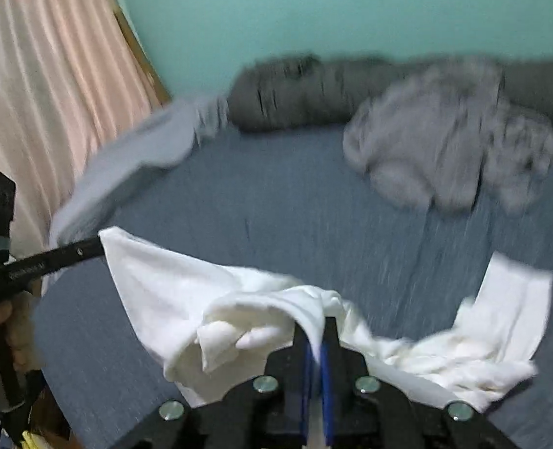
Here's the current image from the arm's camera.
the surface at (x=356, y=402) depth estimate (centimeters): 7.2
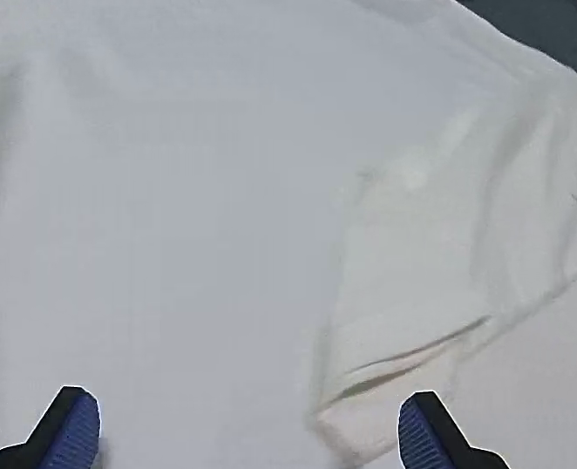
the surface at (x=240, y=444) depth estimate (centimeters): 15.2
